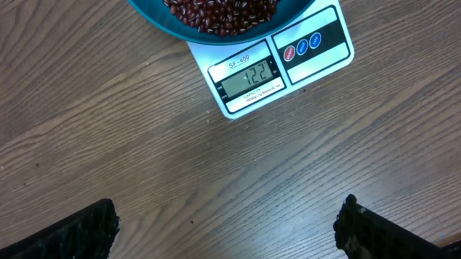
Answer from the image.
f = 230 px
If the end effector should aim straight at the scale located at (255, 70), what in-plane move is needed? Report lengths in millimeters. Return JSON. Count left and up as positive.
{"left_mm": -25, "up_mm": 20}
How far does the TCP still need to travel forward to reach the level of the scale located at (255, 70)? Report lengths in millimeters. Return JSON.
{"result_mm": 178}
